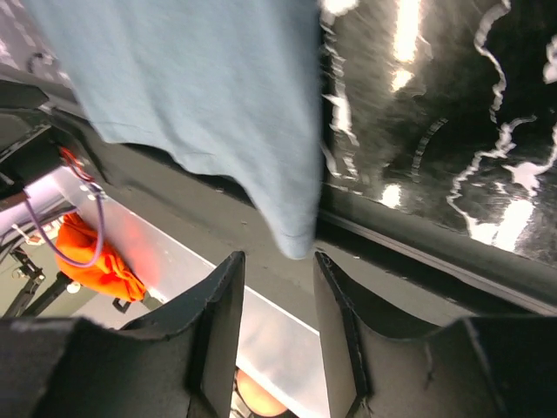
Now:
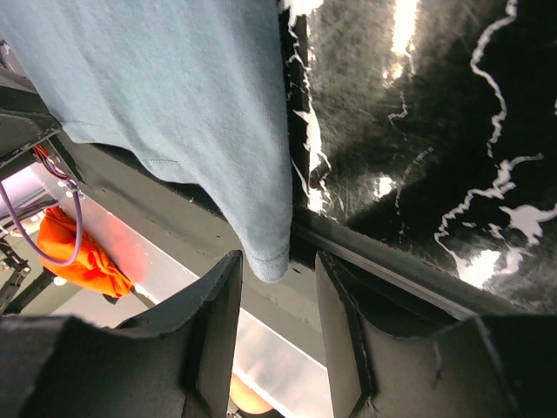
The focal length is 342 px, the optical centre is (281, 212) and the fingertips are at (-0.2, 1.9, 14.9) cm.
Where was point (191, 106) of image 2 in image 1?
[231, 97]
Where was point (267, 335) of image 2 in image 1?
[288, 324]
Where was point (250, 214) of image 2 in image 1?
[283, 192]
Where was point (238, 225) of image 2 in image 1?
[270, 205]
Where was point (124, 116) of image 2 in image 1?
[164, 112]
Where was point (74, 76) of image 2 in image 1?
[115, 78]
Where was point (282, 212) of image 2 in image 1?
[312, 189]
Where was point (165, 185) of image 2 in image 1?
[195, 178]
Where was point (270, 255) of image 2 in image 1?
[298, 231]
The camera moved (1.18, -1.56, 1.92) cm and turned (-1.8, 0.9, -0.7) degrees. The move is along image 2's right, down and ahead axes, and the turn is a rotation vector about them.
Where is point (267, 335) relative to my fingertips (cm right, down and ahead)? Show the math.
In image 1: (288, 324)
Lens distortion: small
Corrected for the turn = (288, 324) rotated by (1.8, -0.9, 0.7) degrees = (281, 312)
Disparity in y = 312 − 335 = -23 px
Pixels from centre = 312 − 212 = 100 px
Depth = (focal length × move down − pixels from centre × move ahead) / disparity = (342 × (-1.56) − 100 × 1.92) / (-23) = (-533.52 − 192) / (-23) = -725.52 / (-23) = 31.5 cm
Right of the camera = (x − centre x) × depth / focal length = (267 − 281) × 31.5 / 342 = -1.3 cm
Down from the camera = (y − centre y) × depth / focal length = (335 − 212) × 31.5 / 342 = 11.3 cm
From the fingertips = (right, down, depth) − fingertips = (-1.3, 11.3, 31.5) − (-0.2, 1.9, 14.9) = (-1.1, 9.4, 16.6) cm
Would the fingertips close on that exact spot? no
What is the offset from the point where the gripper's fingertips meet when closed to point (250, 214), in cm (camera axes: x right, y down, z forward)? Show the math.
In image 1: (283, 192)
Lens distortion: small
Corrected for the turn = (283, 192) rotated by (1.8, -0.9, 0.7) degrees = (278, 181)
Disparity in y = 181 − 214 = -33 px
Pixels from centre = 181 − 212 = -31 px
Depth = (focal length × move down − pixels from centre × move ahead) / disparity = (342 × (-1.56) − (-31) × 1.92) / (-33) = (-533.52 − (-59.52)) / (-33) = -474 / (-33) = 14.4 cm
Right of the camera = (x − centre x) × depth / focal length = (250 − 281) × 14.4 / 342 = -1.3 cm
Down from the camera = (y − centre y) × depth / focal length = (214 − 212) × 14.4 / 342 = 0.1 cm
From the fingertips = (right, down, depth) − fingertips = (-1.3, 0.1, 14.4) − (-0.2, 1.9, 14.9) = (-1.1, -1.8, -0.5) cm
Would the fingertips close on that exact spot? maybe
